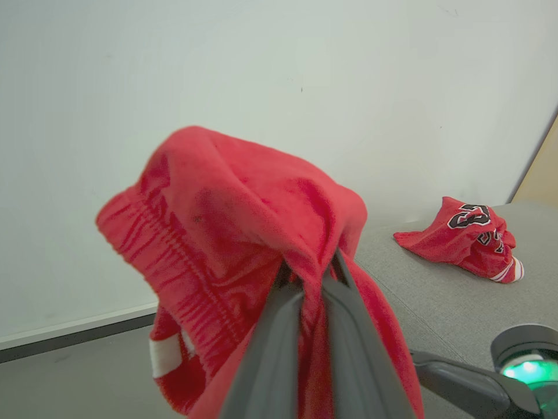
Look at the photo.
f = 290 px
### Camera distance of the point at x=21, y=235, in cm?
54.7 centimetres

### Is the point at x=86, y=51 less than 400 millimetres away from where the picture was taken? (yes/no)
no

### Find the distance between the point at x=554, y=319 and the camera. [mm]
409 millimetres

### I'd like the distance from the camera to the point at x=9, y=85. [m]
0.451 metres

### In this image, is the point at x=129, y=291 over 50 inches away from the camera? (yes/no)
no

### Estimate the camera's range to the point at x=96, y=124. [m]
0.523 metres

